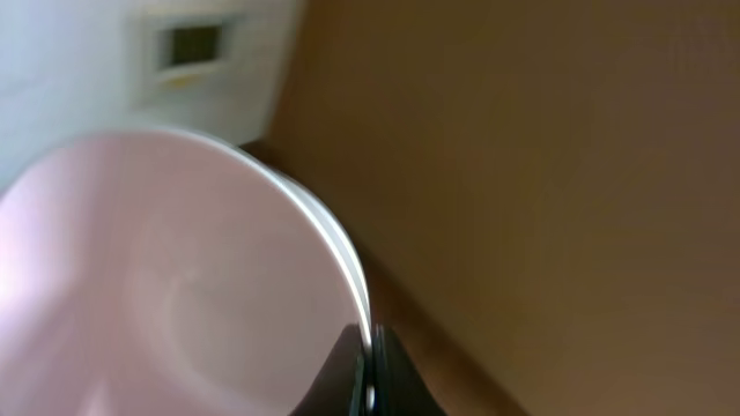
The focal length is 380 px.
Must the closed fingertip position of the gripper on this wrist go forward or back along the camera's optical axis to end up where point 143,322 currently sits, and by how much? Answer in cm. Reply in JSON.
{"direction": "forward", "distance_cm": 4.6}

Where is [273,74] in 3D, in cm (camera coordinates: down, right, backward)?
(-21.2, -15.0, -60.1)

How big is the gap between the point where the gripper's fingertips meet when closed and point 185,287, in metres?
0.084

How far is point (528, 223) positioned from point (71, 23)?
52.8 cm

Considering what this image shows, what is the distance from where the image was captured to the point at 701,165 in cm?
34.4

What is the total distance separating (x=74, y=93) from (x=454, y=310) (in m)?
0.560

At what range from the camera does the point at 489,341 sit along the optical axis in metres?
0.560

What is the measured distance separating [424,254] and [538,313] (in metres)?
0.175

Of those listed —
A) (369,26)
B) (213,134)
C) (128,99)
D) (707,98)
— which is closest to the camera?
(707,98)

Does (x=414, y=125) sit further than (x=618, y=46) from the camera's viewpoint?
Yes

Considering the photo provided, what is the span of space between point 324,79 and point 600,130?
38.7cm

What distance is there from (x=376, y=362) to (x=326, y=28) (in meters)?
0.563

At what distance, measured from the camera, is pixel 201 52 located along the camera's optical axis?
0.474 metres

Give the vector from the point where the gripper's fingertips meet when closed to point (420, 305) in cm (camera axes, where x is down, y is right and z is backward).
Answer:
(12.8, 8.8, -52.0)

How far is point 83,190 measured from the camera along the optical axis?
122 mm

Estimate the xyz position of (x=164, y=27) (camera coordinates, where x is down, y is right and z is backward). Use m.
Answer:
(-0.200, -0.225, -0.415)

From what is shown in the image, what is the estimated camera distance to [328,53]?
565mm

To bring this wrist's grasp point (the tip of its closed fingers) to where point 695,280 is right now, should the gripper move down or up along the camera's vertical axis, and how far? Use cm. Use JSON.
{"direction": "down", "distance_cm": 4.0}

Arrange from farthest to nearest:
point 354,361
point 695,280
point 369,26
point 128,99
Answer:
1. point 369,26
2. point 128,99
3. point 695,280
4. point 354,361

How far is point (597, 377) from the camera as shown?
476mm

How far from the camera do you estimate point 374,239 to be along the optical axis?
2.091ft

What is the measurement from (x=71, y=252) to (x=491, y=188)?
17.30 inches

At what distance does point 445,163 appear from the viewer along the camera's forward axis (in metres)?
0.509

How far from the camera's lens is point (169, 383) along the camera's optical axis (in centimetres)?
13.9

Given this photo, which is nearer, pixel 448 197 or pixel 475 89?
pixel 475 89

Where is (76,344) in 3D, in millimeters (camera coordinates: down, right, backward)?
(49, -103, -132)

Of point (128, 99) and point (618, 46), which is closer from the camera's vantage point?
point (618, 46)
